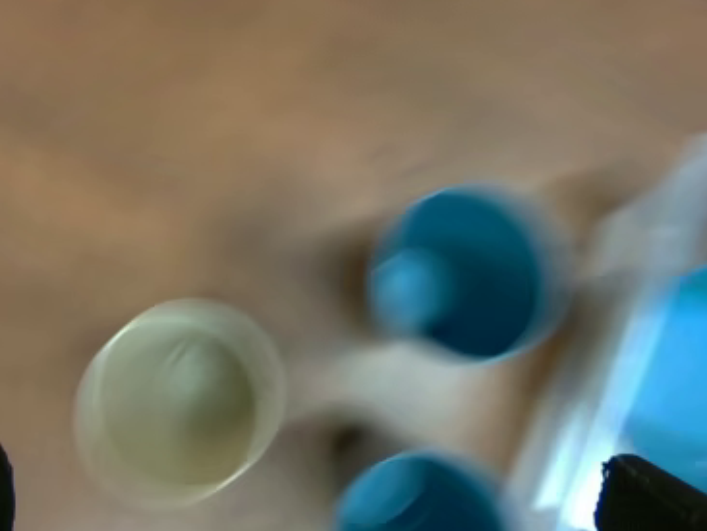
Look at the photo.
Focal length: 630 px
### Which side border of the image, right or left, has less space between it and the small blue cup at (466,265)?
Right

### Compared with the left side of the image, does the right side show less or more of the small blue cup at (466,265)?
More

